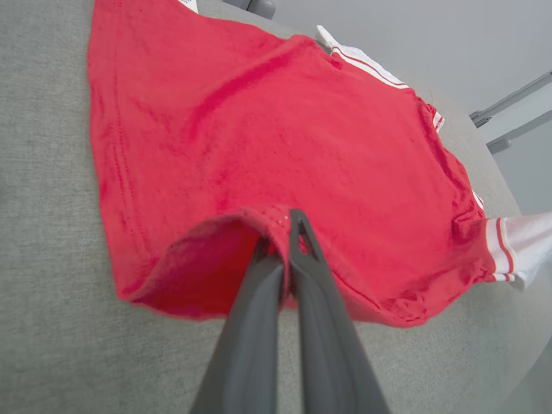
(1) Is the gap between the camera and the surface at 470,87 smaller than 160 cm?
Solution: yes
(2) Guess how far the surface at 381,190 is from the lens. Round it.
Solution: 28 cm
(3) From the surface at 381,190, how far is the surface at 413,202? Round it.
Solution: 5 cm
